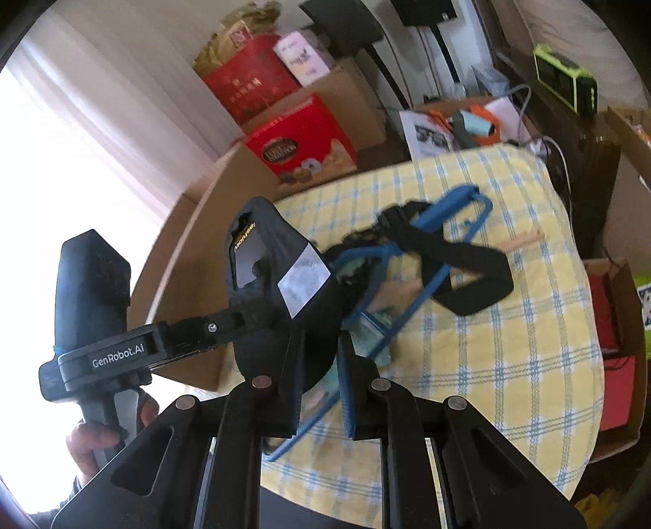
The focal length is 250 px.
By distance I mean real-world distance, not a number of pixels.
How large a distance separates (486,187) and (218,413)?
0.951ft

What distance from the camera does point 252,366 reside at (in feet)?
0.497

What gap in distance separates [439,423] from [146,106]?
0.707 metres

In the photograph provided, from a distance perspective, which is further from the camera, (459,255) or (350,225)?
(350,225)

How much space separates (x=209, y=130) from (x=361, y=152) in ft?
1.534

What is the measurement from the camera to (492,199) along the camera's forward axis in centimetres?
20.3

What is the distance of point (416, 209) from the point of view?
240mm

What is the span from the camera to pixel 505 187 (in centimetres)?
19.9

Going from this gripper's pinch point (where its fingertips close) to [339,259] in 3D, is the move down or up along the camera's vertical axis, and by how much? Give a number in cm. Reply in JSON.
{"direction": "up", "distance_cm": 4.8}

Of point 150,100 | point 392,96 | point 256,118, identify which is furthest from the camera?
point 392,96

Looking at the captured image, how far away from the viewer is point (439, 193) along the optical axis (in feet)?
0.810

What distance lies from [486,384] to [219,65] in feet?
2.846

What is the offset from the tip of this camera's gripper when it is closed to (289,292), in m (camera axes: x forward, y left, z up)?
(0.009, 0.018, 0.024)

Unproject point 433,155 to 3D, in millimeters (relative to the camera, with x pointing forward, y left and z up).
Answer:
(488, -261, 263)

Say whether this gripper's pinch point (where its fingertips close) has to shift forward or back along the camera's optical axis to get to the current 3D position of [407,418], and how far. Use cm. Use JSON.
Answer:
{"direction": "back", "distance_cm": 6.8}

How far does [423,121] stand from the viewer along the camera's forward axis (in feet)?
1.787

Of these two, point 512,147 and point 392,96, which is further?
point 392,96

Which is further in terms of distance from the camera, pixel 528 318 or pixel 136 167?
pixel 136 167

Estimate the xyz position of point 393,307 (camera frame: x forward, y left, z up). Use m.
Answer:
(0.211, -0.065, -0.032)

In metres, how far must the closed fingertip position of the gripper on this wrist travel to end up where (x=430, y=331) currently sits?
0.105

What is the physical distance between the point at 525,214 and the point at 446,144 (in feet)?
1.452

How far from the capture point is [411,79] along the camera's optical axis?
717 mm

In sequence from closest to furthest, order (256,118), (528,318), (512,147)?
(528,318), (512,147), (256,118)

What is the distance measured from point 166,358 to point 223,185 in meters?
0.307

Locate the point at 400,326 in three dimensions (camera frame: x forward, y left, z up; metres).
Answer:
(0.191, -0.065, -0.045)

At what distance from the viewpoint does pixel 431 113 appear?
52.9 cm

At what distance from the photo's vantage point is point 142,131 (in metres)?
0.414
